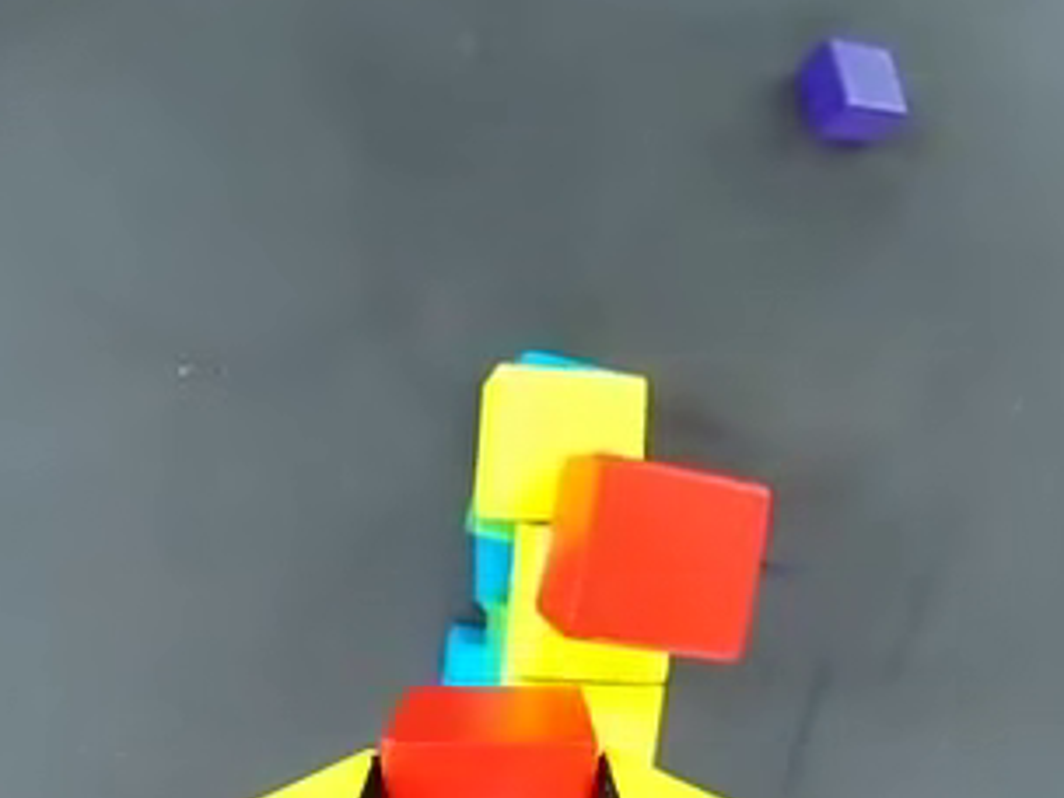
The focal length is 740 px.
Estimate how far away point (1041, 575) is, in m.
0.253
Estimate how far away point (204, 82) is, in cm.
21.6
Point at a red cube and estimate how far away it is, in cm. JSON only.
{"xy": [659, 544], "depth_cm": 11.7}
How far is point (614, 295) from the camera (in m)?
0.233
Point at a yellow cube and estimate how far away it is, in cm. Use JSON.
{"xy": [544, 414], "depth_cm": 14.3}
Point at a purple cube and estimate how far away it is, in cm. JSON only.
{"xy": [848, 82], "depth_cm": 22.0}
